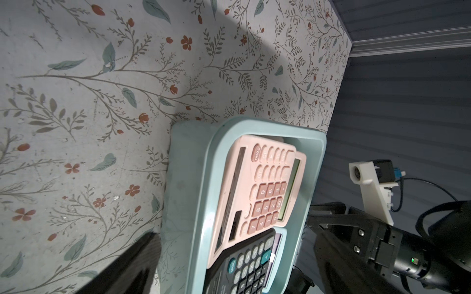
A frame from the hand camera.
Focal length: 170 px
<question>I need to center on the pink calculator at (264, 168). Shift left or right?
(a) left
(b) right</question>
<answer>b</answer>
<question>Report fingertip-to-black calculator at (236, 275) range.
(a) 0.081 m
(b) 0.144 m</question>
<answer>b</answer>
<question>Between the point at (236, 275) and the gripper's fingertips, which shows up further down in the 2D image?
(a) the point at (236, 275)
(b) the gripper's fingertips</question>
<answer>a</answer>
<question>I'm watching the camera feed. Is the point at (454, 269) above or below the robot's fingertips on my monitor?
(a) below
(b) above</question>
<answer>a</answer>
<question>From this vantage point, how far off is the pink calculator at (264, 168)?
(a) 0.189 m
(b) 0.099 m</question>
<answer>a</answer>
